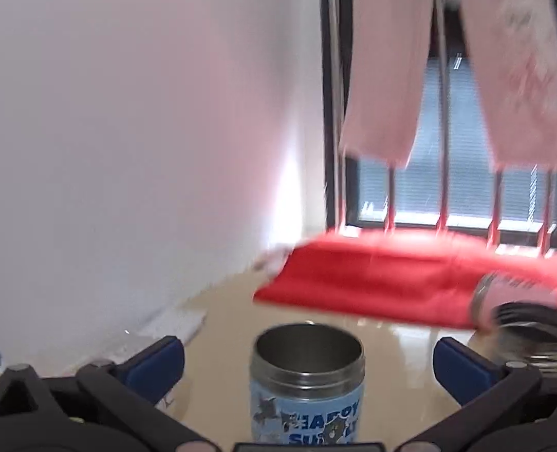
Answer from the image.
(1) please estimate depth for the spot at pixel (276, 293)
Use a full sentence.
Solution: The camera depth at the spot at pixel (276, 293) is 26 inches.
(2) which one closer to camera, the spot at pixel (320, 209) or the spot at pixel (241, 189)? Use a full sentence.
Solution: Between the spot at pixel (241, 189) and the spot at pixel (320, 209), the nearer to the camera turns out to be the spot at pixel (241, 189).
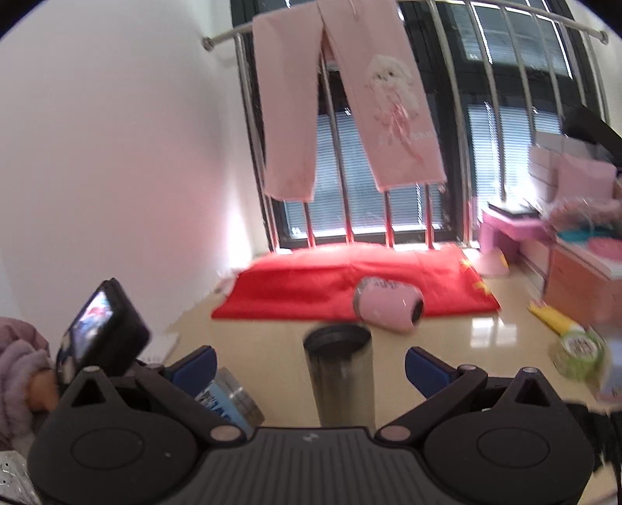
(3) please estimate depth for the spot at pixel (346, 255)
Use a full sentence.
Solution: The camera depth at the spot at pixel (346, 255) is 32 inches.
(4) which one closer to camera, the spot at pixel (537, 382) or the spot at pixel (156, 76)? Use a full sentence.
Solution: Between the spot at pixel (156, 76) and the spot at pixel (537, 382), the nearer to the camera turns out to be the spot at pixel (537, 382).
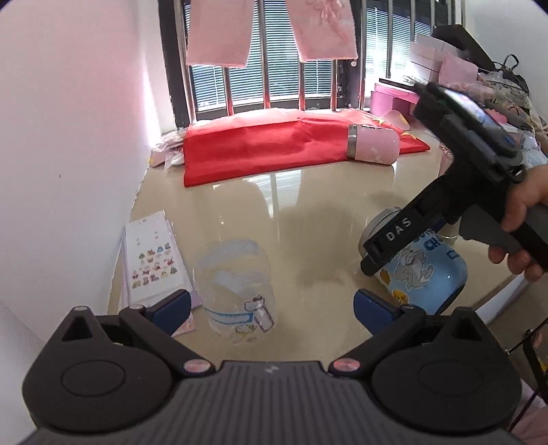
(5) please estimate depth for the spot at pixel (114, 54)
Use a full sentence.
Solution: The camera depth at the spot at pixel (114, 54) is 15 inches.
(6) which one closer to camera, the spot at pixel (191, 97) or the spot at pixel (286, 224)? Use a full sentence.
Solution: Between the spot at pixel (286, 224) and the spot at pixel (191, 97), the nearer to the camera turns out to be the spot at pixel (286, 224).
